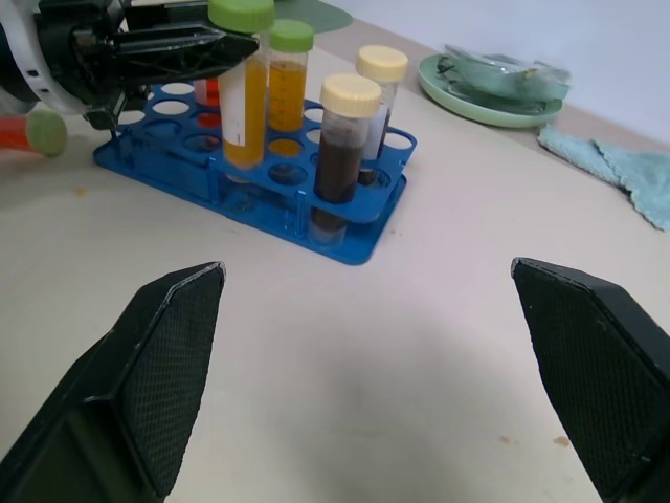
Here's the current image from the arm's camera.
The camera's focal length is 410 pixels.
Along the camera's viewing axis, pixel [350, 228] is three hundred sixteen millimetres out.
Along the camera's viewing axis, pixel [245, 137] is two hundred sixty-six millimetres out.
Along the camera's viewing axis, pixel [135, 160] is three hundred seventeen millimetres out.
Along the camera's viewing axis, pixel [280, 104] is three hundred seventeen millimetres out.
